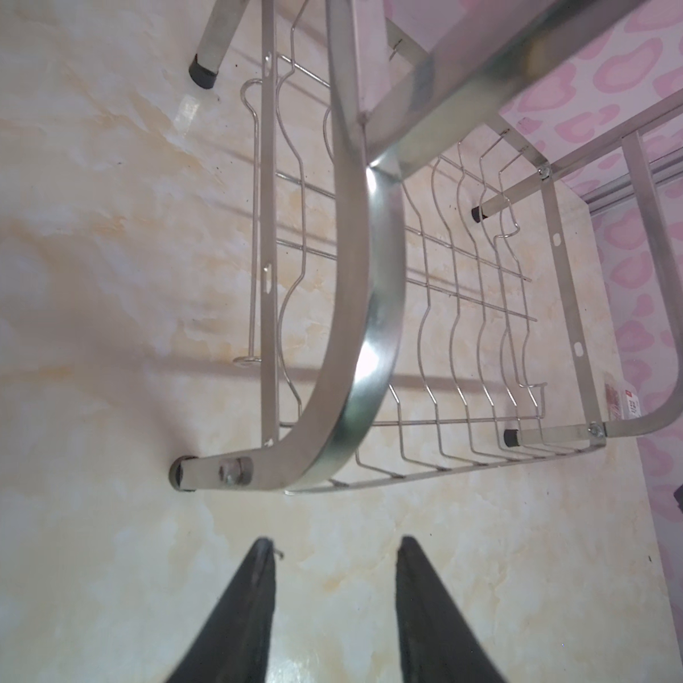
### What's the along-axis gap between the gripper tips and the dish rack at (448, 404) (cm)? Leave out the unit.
20.9

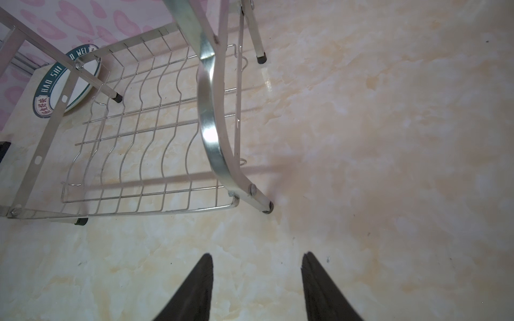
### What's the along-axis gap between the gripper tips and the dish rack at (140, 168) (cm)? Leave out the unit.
20.2

